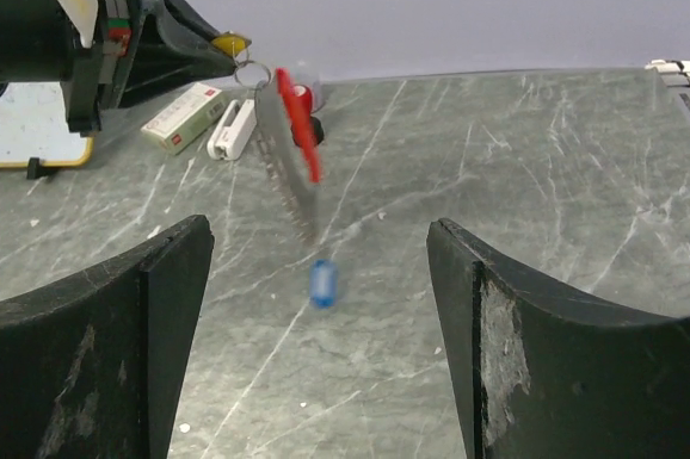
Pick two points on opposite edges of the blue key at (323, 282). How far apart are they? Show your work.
True span ≈ 4.4 cm
Edge pixels: (323, 259), (323, 308)
Apparent span = 308 - 259 = 49 px
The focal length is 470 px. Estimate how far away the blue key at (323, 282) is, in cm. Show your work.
Distance from the camera = focal length × true span / apparent span = 470 × 4.4 / 49 = 42.2 cm
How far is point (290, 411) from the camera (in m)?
0.373
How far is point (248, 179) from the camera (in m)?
0.580
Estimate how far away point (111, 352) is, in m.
0.084
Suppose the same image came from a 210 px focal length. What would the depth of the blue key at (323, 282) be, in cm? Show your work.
Distance from the camera = focal length × true span / apparent span = 210 × 4.4 / 49 = 18.9 cm
